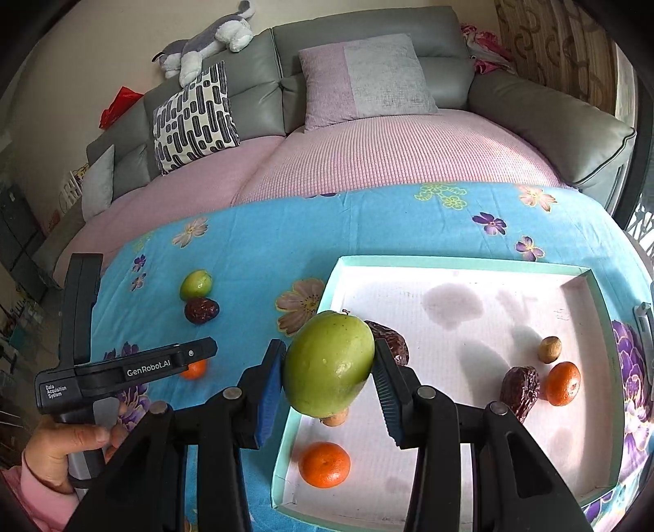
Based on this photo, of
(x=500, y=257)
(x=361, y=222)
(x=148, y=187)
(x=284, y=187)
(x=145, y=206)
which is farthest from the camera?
(x=148, y=187)

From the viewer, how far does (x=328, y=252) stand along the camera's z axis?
0.989 ft

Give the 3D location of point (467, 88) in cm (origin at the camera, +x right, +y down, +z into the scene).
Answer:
(51.2, -69.7, 59.3)

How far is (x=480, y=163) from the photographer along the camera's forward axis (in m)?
0.364

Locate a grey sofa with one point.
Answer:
(381, 24)

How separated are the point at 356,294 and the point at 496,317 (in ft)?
0.460

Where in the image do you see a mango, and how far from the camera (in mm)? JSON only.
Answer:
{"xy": [329, 364], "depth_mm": 96}

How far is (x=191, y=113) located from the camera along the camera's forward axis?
67.6 centimetres

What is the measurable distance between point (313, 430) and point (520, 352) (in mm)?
189

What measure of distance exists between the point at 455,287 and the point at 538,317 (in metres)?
0.096

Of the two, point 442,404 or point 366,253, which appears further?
point 366,253

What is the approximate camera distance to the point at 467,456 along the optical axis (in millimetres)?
130

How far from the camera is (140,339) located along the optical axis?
0.923 ft

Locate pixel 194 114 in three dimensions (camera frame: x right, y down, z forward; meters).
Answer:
(-0.484, -0.616, 0.678)

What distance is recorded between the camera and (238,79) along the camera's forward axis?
73.8 cm

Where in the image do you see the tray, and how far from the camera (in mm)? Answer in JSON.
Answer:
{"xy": [462, 262], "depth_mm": 210}

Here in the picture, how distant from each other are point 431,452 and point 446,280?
0.205m

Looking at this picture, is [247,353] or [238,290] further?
[238,290]

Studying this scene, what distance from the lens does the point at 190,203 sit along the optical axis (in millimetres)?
546

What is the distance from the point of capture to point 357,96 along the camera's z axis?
566mm
